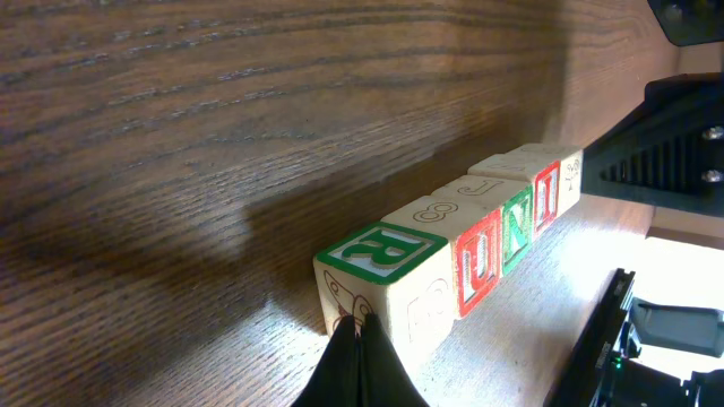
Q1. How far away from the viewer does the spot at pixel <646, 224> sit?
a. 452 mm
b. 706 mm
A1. b. 706 mm

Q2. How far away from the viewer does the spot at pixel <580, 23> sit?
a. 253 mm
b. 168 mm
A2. a. 253 mm

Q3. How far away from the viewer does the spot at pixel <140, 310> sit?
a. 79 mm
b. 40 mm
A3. a. 79 mm

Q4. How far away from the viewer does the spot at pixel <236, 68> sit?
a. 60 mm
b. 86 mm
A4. b. 86 mm

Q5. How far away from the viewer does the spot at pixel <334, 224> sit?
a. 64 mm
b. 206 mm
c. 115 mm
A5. c. 115 mm

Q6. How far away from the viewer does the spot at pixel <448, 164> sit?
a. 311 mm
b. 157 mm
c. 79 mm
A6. b. 157 mm

